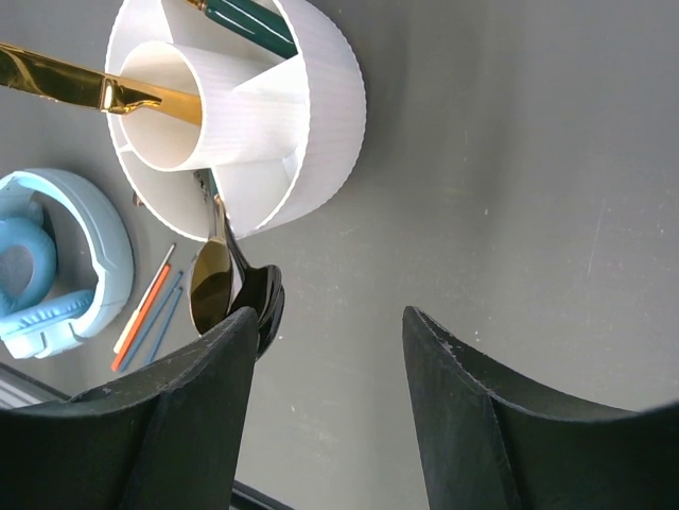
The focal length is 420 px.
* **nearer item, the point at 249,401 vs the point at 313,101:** the point at 313,101
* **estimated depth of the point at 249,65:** 232mm
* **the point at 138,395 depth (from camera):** 72mm
